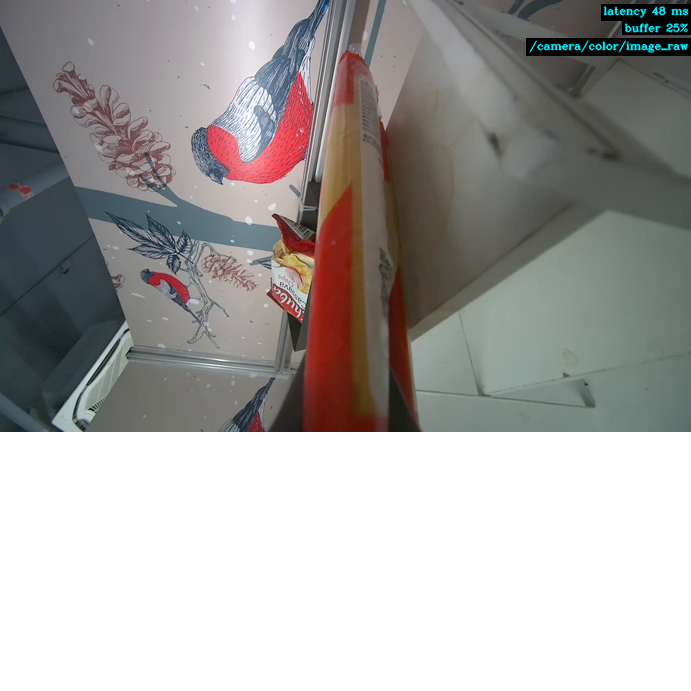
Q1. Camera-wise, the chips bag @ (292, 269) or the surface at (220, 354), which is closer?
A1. The chips bag @ (292, 269).

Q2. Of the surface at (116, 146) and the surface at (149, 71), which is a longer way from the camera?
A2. The surface at (116, 146).

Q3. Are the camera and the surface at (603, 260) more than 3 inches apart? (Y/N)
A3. Y.

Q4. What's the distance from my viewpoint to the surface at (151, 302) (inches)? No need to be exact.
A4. 30 inches.

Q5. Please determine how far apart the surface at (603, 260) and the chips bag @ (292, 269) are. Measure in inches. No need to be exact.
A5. 18 inches.

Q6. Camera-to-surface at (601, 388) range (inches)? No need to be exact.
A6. 12 inches.

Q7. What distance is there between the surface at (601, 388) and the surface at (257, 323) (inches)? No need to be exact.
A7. 33 inches.

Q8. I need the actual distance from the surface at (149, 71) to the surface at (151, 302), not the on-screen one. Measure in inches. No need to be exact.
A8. 26 inches.

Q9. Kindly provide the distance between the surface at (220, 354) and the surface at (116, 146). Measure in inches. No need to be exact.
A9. 30 inches.

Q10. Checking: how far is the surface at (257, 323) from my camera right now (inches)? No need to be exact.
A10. 33 inches.

